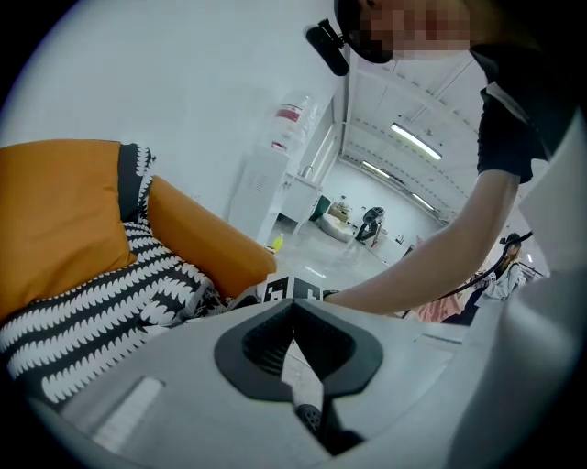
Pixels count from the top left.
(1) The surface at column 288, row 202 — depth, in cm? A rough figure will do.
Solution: 201
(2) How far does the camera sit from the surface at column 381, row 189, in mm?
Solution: 4939
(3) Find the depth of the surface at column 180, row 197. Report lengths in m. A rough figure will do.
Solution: 0.38
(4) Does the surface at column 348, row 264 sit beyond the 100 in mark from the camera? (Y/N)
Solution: N
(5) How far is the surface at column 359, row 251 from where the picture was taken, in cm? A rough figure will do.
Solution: 302
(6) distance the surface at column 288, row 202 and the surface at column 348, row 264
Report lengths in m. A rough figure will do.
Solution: 1.31
